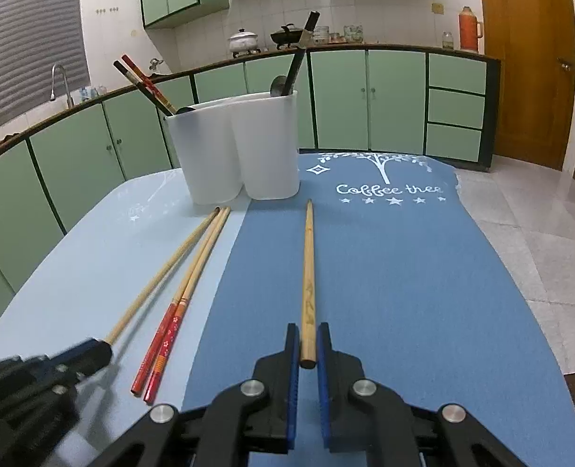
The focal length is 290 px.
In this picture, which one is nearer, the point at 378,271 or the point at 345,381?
the point at 345,381

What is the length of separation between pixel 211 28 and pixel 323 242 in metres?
2.815

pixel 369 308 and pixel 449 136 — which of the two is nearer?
pixel 369 308

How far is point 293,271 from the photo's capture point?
0.233 m

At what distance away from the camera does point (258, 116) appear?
288 mm

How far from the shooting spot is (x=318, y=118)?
6.033 feet

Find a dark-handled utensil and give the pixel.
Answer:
(299, 58)

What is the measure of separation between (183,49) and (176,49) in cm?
7.0

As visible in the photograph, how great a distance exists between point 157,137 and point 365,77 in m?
1.393

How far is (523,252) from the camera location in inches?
35.92

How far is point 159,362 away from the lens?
0.165m

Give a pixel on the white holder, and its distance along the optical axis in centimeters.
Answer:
[235,147], 32.6 centimeters

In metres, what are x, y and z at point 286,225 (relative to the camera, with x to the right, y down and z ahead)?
(-0.001, -0.008, 0.292)

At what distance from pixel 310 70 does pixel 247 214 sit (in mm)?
1696

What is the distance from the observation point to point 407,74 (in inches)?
56.95

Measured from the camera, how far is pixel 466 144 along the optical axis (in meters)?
1.529

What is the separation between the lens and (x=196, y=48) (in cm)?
230.1

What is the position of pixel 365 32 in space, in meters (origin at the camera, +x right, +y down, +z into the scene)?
(0.563, -1.573, 1.781)

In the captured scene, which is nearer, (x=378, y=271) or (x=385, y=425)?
(x=385, y=425)
